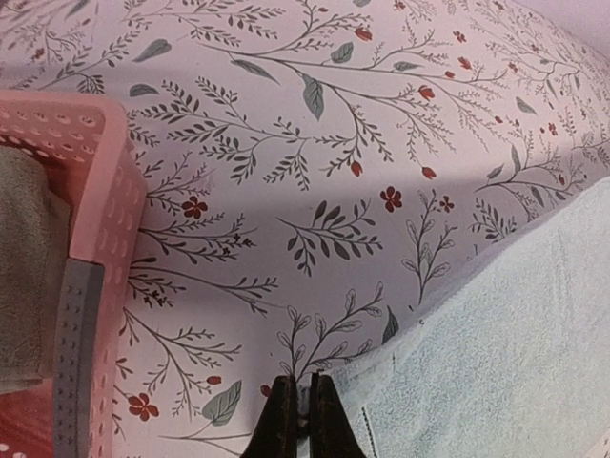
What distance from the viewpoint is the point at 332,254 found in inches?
7.75

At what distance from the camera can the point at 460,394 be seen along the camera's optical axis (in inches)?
7.36

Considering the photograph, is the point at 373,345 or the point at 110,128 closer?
the point at 110,128

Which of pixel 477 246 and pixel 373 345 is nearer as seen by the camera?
pixel 373 345

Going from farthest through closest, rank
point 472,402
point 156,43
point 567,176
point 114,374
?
1. point 567,176
2. point 156,43
3. point 472,402
4. point 114,374

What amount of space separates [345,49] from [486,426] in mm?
316

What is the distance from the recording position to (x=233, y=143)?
20.2 cm

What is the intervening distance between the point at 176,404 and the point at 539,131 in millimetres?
389

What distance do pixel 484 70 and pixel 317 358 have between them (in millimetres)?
303

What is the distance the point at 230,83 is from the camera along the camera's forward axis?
0.692ft

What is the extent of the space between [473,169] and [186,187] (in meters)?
0.21

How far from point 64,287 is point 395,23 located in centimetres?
31.6

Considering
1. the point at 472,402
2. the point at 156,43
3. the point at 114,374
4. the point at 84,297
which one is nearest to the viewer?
the point at 84,297

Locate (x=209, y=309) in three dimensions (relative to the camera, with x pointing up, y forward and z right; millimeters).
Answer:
(-49, 177, -53)

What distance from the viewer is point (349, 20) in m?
0.24

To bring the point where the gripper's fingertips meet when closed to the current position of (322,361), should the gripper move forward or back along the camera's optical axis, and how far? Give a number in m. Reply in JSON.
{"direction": "forward", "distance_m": 0.088}

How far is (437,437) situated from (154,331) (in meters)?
0.20

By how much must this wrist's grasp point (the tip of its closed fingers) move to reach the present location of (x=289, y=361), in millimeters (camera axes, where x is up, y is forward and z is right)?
(-28, 85, -8)

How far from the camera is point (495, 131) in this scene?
0.25 metres

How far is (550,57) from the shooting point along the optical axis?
0.31 m

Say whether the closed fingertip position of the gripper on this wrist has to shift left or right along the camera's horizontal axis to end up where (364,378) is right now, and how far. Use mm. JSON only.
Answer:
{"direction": "right", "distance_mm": 37}

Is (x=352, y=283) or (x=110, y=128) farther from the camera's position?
(x=352, y=283)

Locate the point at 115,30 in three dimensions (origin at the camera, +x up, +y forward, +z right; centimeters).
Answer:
(16.2, 20.7, -15.5)

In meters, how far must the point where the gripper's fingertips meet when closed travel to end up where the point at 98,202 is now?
0.09

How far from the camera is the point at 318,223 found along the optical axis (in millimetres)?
199

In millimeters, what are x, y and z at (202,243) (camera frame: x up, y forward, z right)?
(-11, 185, -58)

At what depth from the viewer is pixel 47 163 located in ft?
0.54
